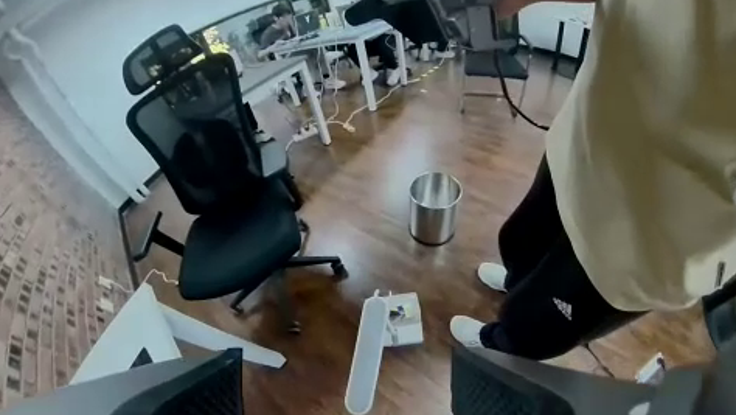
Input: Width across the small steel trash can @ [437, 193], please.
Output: 20.3 cm
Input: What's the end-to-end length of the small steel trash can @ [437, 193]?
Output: 35.4 cm
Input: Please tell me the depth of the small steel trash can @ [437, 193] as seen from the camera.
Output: 114.9 cm
